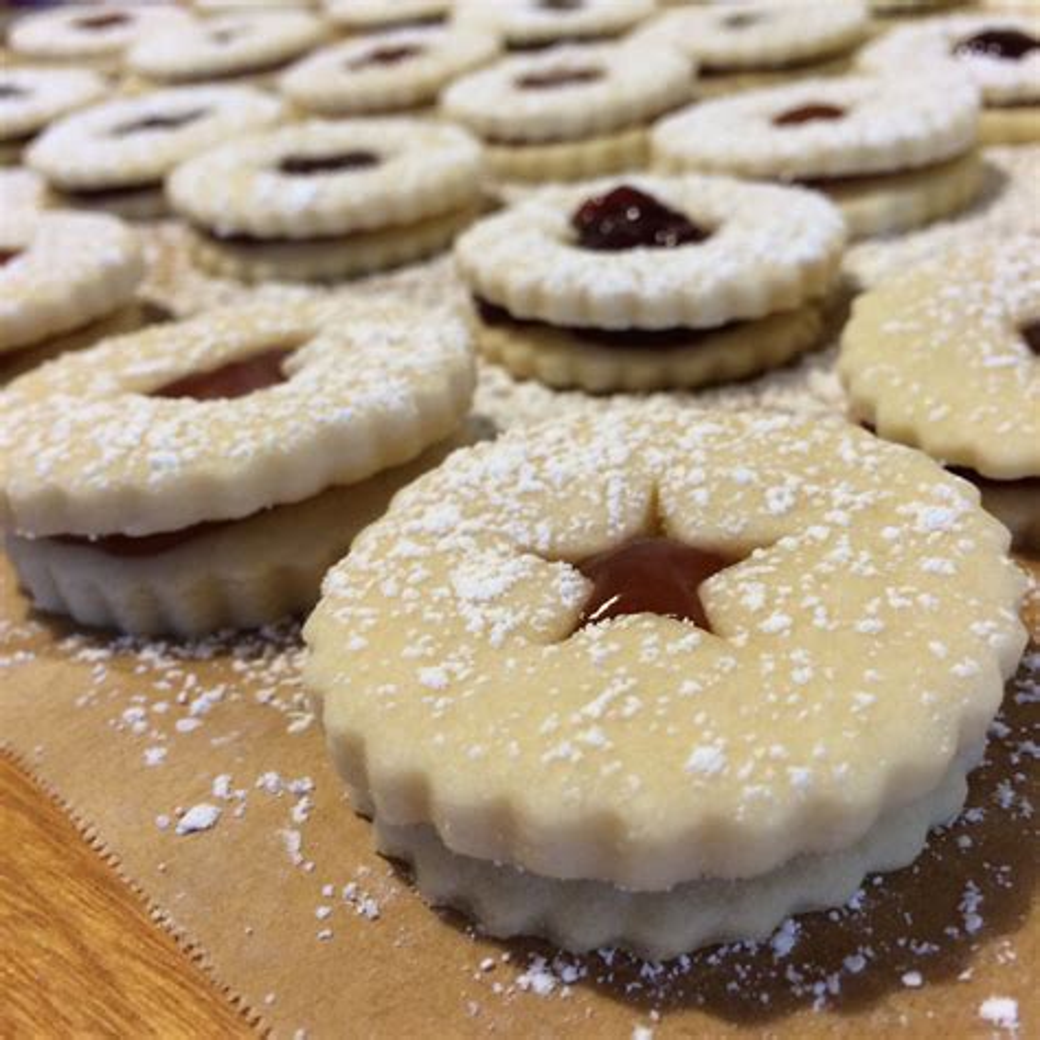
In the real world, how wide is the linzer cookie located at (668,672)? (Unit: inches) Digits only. 2.3
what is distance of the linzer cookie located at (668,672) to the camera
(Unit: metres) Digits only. 0.170
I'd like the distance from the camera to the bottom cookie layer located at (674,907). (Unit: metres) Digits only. 0.167
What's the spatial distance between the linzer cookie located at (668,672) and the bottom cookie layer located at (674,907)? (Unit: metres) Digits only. 0.019
